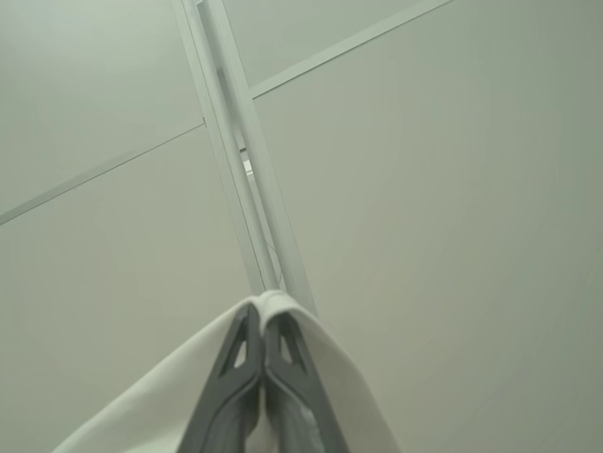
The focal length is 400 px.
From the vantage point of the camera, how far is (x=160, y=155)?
618 mm

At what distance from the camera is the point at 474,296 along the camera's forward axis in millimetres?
473

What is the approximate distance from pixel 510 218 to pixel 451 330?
14.3 centimetres

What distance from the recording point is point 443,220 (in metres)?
0.502

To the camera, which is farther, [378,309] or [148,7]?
[148,7]

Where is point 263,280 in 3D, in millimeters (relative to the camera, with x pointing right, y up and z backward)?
(-53, -75, -549)

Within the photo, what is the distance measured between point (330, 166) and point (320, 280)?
0.511ft

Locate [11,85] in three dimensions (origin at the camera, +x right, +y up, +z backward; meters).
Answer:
(-0.536, 0.264, -0.710)

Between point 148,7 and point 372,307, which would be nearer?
point 372,307

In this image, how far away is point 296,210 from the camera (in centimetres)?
56.4

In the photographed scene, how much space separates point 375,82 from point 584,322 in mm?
376

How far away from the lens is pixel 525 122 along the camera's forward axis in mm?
495

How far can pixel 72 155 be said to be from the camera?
0.655 meters

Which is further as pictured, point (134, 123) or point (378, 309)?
point (134, 123)

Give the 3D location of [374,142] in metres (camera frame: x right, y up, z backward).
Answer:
(0.094, 0.108, -0.549)

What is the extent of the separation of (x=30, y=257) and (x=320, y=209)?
20.06 inches

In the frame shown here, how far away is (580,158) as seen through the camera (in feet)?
1.538

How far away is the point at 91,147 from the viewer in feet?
2.120

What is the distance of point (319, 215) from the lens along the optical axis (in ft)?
1.817

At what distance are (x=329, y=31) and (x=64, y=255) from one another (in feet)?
1.781

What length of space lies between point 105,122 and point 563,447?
0.759 m
